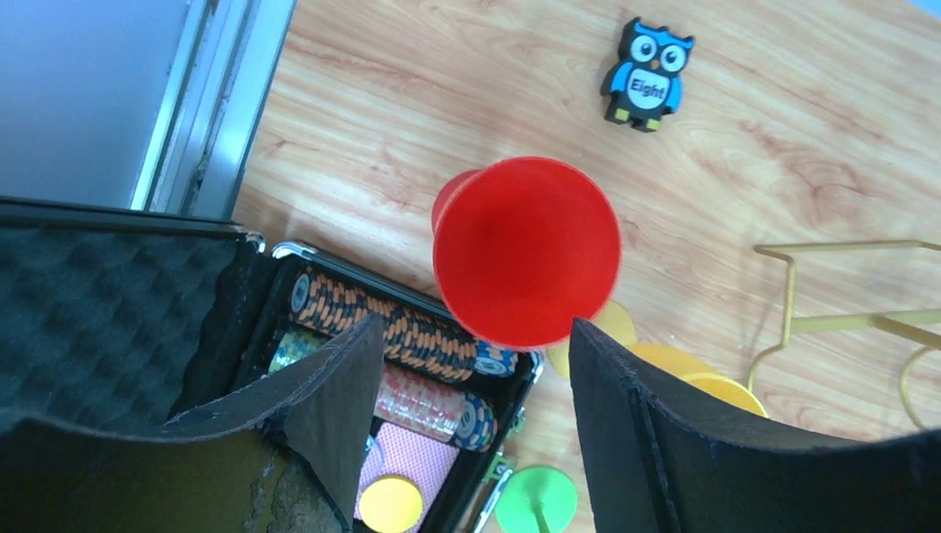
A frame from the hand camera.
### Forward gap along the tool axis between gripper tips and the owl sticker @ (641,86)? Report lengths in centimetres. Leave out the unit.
24

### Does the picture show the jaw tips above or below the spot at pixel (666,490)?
above

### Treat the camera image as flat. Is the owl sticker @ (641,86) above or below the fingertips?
above

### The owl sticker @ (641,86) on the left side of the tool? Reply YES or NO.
NO

